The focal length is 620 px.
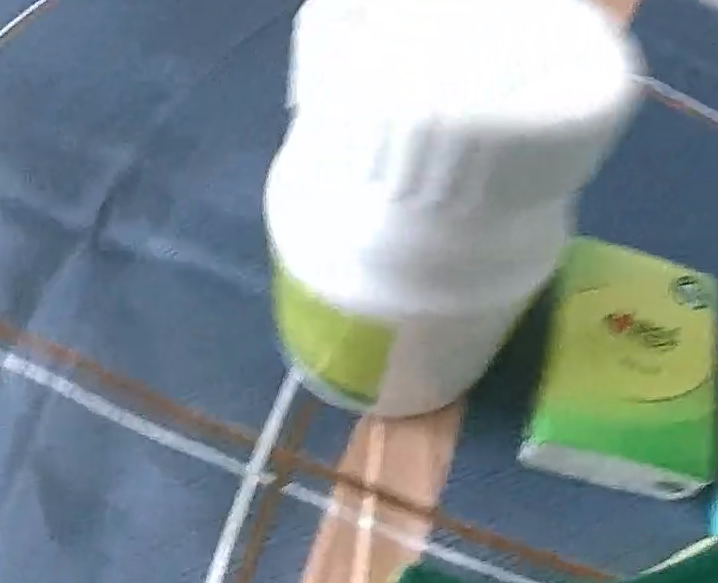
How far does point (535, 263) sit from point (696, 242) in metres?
0.121

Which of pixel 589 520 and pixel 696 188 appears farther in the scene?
pixel 696 188

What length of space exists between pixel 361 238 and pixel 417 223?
0.011 m

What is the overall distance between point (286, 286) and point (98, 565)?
3.16 inches

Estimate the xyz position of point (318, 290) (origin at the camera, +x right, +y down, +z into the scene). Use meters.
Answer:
(-0.007, 0.000, 0.111)

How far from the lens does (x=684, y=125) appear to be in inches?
9.01

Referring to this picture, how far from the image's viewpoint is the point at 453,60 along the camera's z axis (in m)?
0.079

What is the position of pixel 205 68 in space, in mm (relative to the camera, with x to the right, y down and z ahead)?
(-61, -87, 219)

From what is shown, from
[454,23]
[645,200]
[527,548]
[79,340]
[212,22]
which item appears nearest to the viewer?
[454,23]

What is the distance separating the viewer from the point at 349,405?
149 mm

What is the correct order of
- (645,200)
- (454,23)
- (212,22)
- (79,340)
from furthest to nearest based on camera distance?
(212,22), (645,200), (79,340), (454,23)

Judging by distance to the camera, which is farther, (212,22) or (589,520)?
(212,22)

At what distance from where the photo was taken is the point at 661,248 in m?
0.189

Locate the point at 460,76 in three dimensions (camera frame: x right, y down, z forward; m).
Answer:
(0.012, -0.029, 0.078)

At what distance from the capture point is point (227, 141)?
0.656 feet

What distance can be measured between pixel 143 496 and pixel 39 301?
0.070m

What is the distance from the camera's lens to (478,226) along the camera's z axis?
0.090 meters

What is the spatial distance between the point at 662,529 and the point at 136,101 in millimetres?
223

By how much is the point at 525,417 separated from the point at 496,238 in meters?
0.078

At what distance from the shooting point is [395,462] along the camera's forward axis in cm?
14.8

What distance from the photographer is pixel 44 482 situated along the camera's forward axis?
0.460ft

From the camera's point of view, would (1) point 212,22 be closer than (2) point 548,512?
No

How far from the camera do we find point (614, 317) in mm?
148
